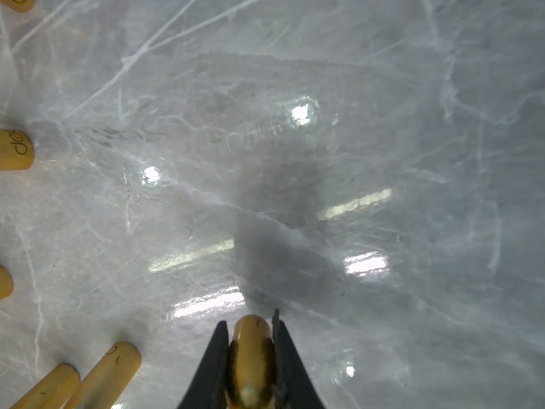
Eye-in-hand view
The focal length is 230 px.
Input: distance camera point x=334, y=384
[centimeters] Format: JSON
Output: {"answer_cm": 12.0}
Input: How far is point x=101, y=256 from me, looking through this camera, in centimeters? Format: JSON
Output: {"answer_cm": 11.8}
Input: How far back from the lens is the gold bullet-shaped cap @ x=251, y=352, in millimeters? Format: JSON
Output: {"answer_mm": 79}
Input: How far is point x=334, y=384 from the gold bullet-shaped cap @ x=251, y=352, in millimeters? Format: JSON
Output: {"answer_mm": 67}
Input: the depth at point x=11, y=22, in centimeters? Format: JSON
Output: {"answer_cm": 10.1}
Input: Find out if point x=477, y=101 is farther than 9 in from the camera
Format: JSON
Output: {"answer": false}
